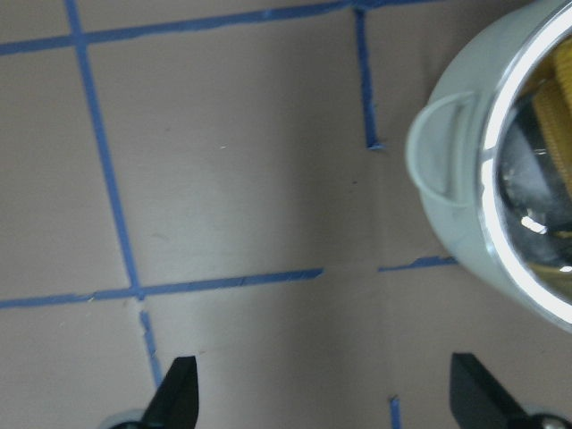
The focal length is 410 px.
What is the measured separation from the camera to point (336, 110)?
36.9 cm

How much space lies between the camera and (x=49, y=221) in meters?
0.395

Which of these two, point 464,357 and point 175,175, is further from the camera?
point 175,175

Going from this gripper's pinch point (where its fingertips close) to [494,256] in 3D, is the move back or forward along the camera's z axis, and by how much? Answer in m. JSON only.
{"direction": "forward", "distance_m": 0.096}

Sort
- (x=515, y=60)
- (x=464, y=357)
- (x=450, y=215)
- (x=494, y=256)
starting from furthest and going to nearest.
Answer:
(x=450, y=215) > (x=494, y=256) > (x=515, y=60) > (x=464, y=357)

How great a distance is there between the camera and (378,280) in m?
0.402

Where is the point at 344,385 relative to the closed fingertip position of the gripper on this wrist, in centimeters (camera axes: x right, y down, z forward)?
(4.5, 11.7, 26.6)

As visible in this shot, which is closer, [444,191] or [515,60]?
[515,60]

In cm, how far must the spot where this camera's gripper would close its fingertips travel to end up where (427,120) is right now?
16.1

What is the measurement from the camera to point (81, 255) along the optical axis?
15.80 inches

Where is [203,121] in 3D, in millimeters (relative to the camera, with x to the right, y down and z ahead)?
(-76, -86, 373)

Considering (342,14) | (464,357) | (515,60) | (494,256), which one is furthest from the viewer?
(342,14)

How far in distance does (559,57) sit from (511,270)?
159 mm

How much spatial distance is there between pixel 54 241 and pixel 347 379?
32.1 centimetres

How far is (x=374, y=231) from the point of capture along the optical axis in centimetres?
39.1

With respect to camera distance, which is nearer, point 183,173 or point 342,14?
point 342,14

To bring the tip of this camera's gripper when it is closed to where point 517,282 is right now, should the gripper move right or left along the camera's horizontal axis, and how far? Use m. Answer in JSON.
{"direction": "right", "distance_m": 0.131}

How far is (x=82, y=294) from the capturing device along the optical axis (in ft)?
1.345

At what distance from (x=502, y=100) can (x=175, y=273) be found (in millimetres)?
311

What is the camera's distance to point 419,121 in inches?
9.72

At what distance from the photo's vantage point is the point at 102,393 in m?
0.434

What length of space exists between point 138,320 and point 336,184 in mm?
238

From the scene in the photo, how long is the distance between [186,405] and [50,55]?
13.91 inches

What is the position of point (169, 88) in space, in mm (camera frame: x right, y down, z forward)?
(-105, -113, 367)

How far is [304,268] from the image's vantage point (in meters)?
0.400

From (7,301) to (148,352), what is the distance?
149 millimetres

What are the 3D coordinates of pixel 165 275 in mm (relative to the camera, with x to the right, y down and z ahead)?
(-120, 58, 404)
